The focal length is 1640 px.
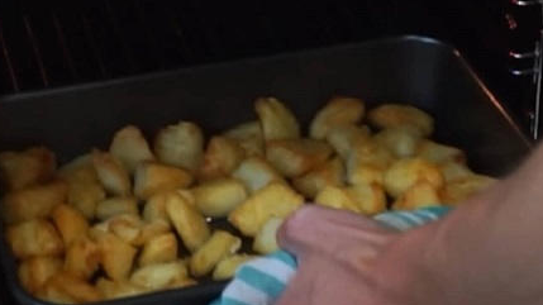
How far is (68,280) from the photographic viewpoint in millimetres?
1142

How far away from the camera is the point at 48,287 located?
3.70 feet

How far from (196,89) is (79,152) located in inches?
4.1

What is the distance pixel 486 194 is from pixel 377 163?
0.43m

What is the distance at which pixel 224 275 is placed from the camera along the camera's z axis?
3.77 feet

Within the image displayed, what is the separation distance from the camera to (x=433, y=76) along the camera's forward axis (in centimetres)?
129

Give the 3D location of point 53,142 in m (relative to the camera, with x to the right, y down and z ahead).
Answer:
(-0.17, -0.01, 1.25)

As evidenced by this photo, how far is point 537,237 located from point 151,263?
1.57ft

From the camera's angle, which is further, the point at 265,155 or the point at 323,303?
the point at 265,155

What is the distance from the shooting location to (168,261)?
3.84 feet

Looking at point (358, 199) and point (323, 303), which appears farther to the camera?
point (358, 199)

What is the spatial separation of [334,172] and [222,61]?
0.42ft

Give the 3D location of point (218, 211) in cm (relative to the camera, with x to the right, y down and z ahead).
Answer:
(-4, 4, 122)

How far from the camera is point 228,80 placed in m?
1.26

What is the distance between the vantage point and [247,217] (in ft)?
3.90

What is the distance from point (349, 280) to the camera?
3.14 ft

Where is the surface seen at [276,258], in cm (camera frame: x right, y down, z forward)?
(0, 7, 105)

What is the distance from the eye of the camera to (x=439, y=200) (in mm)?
1177

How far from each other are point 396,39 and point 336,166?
0.12m

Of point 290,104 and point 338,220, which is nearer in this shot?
point 338,220

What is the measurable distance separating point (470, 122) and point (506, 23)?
0.08 meters
